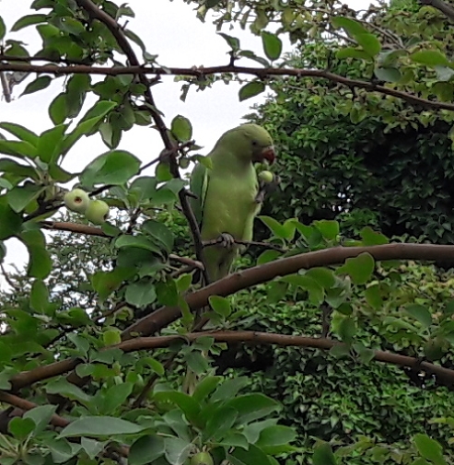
**Question:** Is it the case that the thin twig located at (x=246, y=244) is closer to the camera than the green leaf located at (x=100, y=427)?
[1] No [2] Yes
**Answer:** 1

**Question:** Is the separation between the surface at (x=168, y=278) and the camera under 6 ft?
[1] No [2] Yes
**Answer:** 2

**Question:** Distance of the surface at (x=177, y=161) from the lens?
[1] 2 ft [2] 4 ft [3] 9 ft
**Answer:** 2

